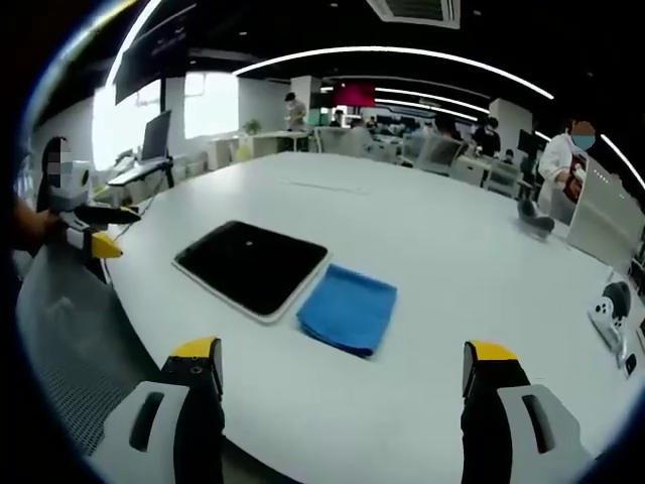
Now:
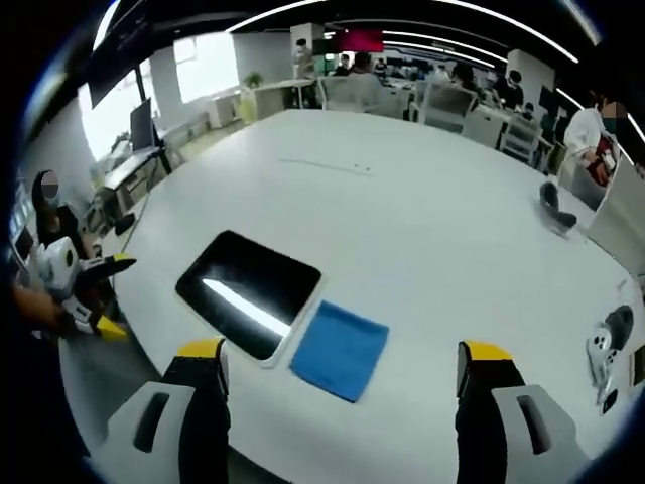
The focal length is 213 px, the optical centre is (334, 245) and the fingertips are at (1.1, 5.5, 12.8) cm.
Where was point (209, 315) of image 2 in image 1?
[208, 278]
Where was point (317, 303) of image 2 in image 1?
[324, 270]
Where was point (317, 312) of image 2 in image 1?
[325, 275]
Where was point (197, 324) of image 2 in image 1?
[194, 287]
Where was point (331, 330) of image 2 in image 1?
[339, 289]
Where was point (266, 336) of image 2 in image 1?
[271, 294]
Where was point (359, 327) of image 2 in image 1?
[369, 287]
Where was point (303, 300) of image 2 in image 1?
[309, 270]
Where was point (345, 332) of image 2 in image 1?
[355, 291]
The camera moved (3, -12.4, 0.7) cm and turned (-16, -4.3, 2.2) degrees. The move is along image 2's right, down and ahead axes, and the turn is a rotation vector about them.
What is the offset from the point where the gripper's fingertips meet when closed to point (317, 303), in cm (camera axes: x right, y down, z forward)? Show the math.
Same point in image 1: (324, 270)
Lens distortion: small
Corrected for the turn = (324, 270) rotated by (16, 4.3, -2.2) degrees = (340, 210)
Disparity in y = 210 - 303 = -93 px
Pixels from centre = 210 - 245 = -35 px
Depth = (focal length × move down - pixels from centre × move ahead) / disparity = (213 × (-12.4) - (-35) × 0.7) / (-93) = (-2641.2 - (-24.5)) / (-93) = -2616.7 / (-93) = 28.1 cm
Right of the camera = (x - centre x) × depth / focal length = (317 - 334) × 28.1 / 213 = -2.2 cm
Down from the camera = (y - centre y) × depth / focal length = (303 - 245) × 28.1 / 213 = 7.7 cm
Offset = (right, down, depth) - fingertips = (-2.2, 7.7, 28.1) - (1.1, 5.5, 12.8) = (-3.3, 2.2, 15.3) cm
If I closed now, would that point be between the fingertips? no
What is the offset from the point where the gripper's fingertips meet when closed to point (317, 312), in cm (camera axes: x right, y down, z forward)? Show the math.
Same point in image 1: (325, 275)
Lens distortion: small
Corrected for the turn = (325, 275) rotated by (16, 4.3, -2.2) degrees = (341, 215)
Disparity in y = 215 - 312 = -97 px
Pixels from centre = 215 - 245 = -30 px
Depth = (focal length × move down - pixels from centre × move ahead) / disparity = (213 × (-12.4) - (-30) × 0.7) / (-97) = (-2641.2 - (-21)) / (-97) = -2620.2 / (-97) = 27.0 cm
Right of the camera ≈ -2.2 cm
Down from the camera ≈ 8.7 cm
Offset = (right, down, depth) - fingertips = (-2.2, 8.7, 27.0) - (1.1, 5.5, 12.8) = (-3.3, 3.2, 14.2) cm
If I closed now, would that point be between the fingertips? no
